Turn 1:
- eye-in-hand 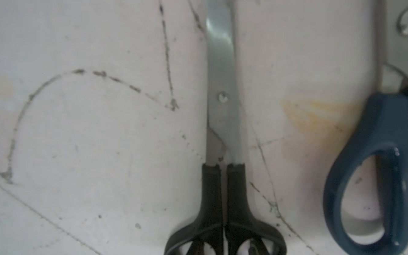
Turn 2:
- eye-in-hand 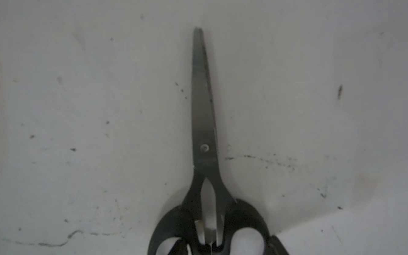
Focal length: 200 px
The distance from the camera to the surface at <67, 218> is 0.097 meters.
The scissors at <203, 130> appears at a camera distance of 0.079 meters.
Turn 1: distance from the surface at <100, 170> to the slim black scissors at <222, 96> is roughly 0.055 meters
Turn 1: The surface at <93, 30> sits 0.070 meters from the camera.
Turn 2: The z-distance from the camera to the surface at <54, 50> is 0.077 meters.
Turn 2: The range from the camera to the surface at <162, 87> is 0.079 meters.
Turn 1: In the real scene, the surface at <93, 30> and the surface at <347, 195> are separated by 0.114 meters, point to point.
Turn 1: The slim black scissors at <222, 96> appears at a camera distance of 0.072 meters.
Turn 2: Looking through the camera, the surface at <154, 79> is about 0.078 meters away.
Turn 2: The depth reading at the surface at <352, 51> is 0.072 meters.
